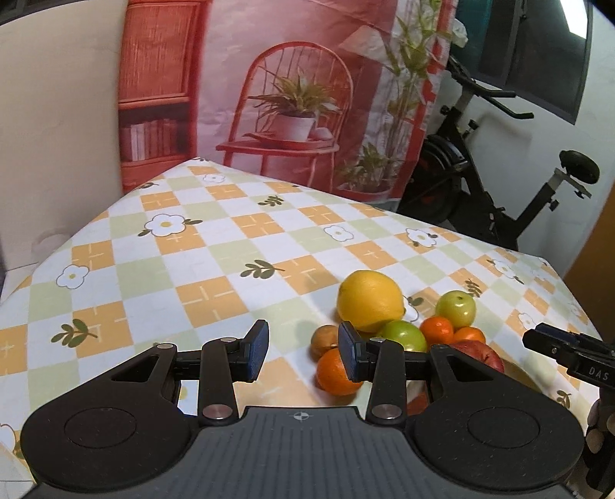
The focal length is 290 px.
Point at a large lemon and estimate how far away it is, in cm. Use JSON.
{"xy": [370, 300], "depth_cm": 24.2}
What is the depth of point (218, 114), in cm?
70.6
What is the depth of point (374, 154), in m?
1.13
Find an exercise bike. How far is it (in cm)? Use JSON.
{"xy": [434, 196], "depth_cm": 133.7}
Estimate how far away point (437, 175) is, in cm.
127.0
